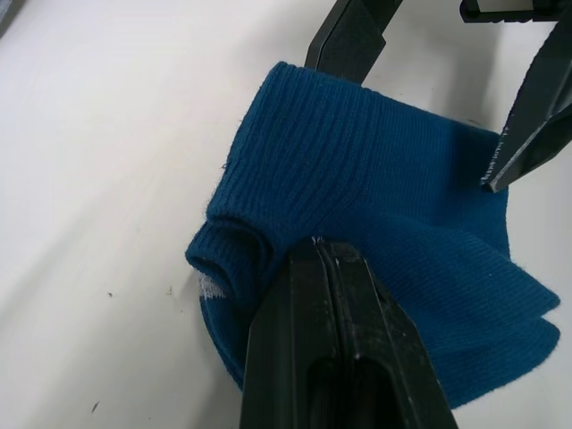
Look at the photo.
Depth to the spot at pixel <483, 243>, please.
3.9 in
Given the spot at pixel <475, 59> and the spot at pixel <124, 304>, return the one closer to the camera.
the spot at pixel <124, 304>
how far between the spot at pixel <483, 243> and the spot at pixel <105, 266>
4.7 in
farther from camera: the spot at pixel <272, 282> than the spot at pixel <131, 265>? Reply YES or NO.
NO
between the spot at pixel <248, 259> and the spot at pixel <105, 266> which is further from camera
the spot at pixel <105, 266>
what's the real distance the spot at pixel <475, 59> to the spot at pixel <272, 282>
7.0 in
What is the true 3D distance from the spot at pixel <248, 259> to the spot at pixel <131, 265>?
2.4 in
